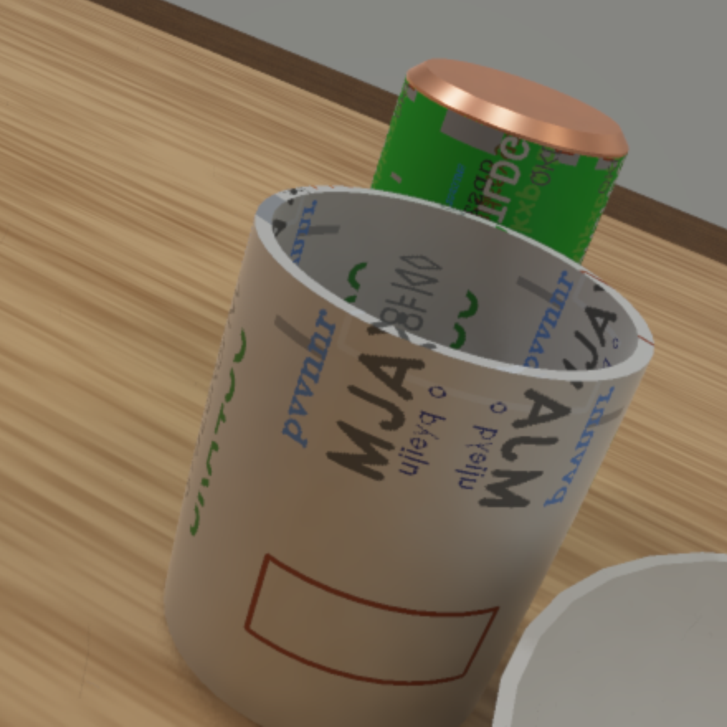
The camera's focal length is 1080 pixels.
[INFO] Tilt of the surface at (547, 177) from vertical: 0°
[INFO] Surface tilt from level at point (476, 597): 89°
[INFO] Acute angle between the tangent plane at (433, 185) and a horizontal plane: 90°
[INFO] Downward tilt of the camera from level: 25°
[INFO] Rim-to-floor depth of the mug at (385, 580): 93 mm
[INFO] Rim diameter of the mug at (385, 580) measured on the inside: 81 mm
